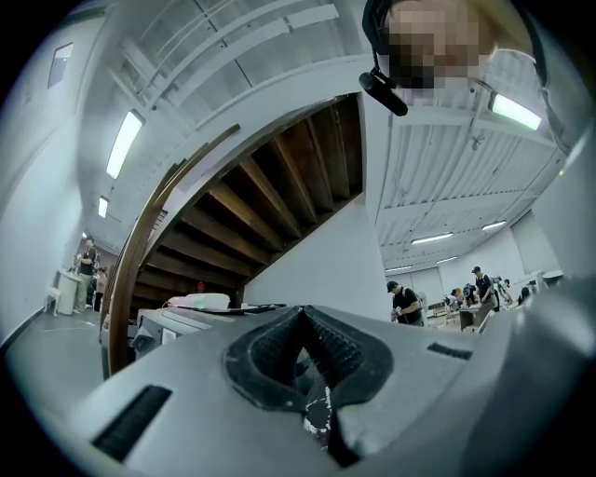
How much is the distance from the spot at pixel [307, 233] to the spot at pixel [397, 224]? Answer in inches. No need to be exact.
91 inches.
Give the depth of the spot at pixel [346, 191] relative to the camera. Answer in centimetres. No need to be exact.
168 centimetres.
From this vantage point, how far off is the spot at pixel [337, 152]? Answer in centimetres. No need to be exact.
119 centimetres.
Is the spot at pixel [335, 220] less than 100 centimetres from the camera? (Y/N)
N.
